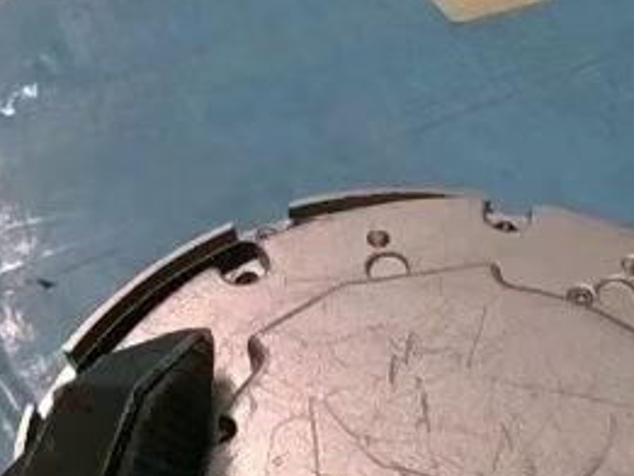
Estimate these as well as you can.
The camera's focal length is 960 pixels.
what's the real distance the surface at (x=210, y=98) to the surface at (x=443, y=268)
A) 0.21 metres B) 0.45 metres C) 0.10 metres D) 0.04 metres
C

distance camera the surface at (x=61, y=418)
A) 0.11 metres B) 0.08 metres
B

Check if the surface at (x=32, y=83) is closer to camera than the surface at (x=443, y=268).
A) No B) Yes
A

